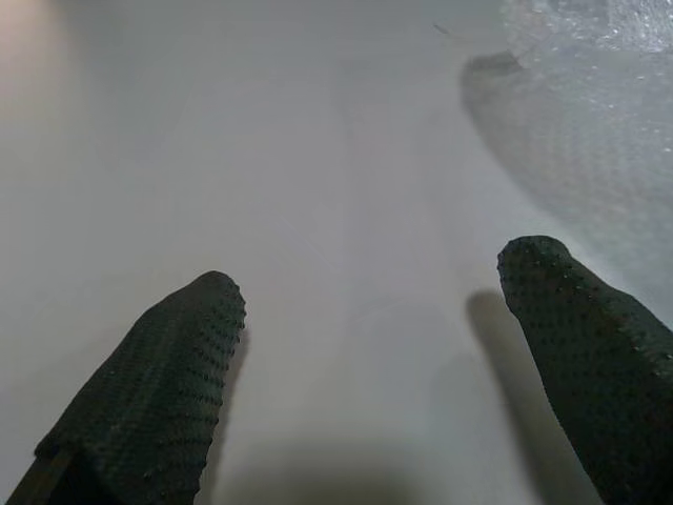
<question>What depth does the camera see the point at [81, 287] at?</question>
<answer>That's 12.5 cm.</answer>
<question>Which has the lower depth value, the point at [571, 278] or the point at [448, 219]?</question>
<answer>The nearer one is the point at [571, 278].</answer>
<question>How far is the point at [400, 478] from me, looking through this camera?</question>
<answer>8.8 cm, roughly.</answer>
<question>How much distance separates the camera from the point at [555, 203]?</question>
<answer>It's roughly 15.2 cm from the lens.</answer>
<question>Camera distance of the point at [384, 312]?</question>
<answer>11.7 cm or so.</answer>
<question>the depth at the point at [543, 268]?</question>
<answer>It's 8.3 cm away.</answer>
